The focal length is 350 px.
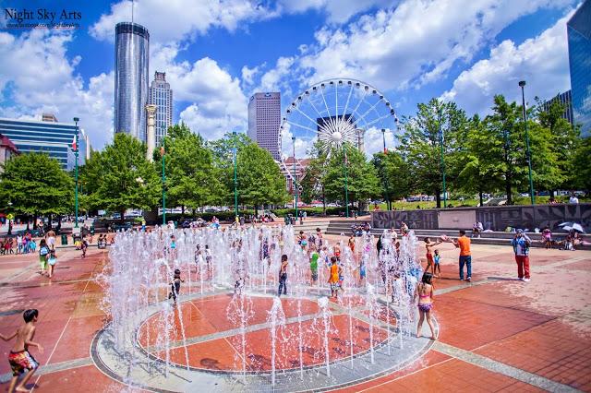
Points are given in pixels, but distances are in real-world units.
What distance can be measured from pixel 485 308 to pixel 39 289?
48.5 feet

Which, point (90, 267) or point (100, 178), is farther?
point (100, 178)

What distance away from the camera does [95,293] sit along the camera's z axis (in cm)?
1187

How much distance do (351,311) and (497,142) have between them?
2656cm

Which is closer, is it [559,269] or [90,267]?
[559,269]

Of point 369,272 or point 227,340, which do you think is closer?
point 227,340

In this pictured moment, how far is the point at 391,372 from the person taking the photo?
561cm

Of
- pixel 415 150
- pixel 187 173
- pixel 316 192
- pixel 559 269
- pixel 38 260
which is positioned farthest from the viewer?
pixel 316 192

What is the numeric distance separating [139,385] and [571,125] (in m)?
44.4

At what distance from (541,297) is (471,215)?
16.2m

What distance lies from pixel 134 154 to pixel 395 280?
127 feet

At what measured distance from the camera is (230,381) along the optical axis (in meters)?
5.38

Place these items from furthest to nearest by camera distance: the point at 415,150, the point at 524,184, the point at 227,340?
1. the point at 415,150
2. the point at 524,184
3. the point at 227,340

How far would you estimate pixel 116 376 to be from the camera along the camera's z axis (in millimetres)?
5711

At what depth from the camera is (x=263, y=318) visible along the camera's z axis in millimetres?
8531

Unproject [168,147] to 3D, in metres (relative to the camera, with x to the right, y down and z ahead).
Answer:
(-16.79, -6.53, 46.09)

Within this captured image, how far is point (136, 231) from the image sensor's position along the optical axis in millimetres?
33906

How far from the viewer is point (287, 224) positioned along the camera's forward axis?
38531mm

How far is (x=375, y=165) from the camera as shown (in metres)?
58.1

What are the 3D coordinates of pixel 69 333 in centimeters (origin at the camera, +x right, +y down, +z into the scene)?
(-507, 308, 783)

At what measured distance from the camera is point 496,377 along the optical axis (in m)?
5.21

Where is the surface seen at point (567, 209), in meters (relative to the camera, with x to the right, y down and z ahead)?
(15.30, 0.75, 19.61)

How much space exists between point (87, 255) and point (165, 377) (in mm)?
21154
